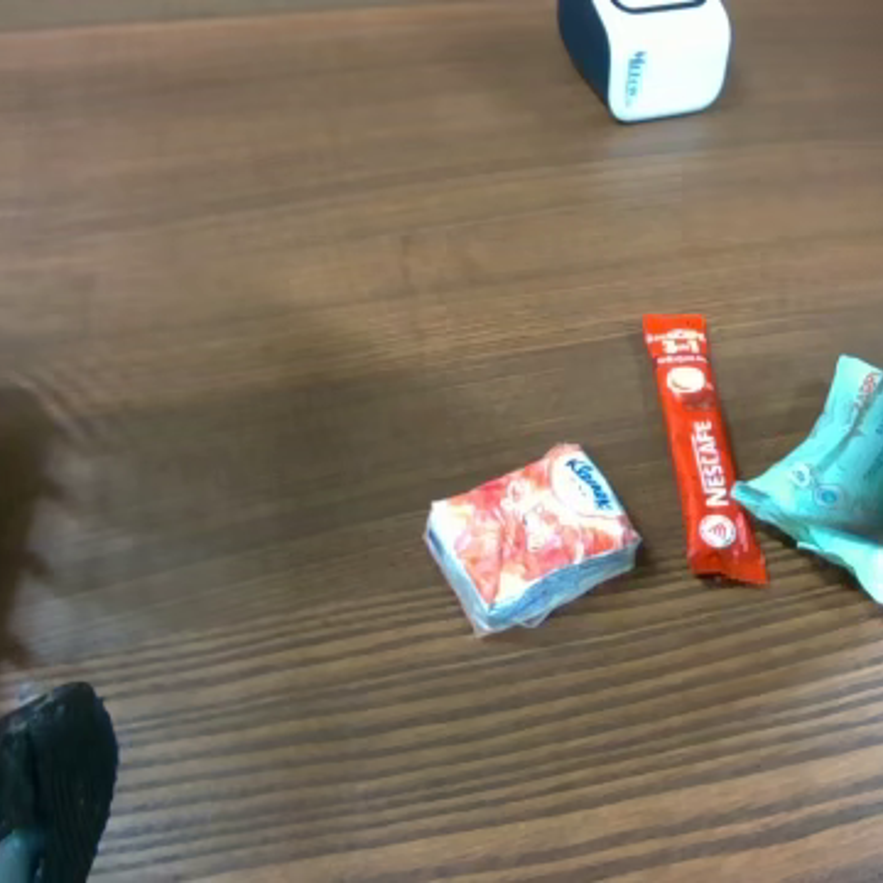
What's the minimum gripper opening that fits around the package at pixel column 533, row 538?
About 7.2 cm
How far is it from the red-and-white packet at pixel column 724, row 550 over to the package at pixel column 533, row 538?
About 8.0 cm
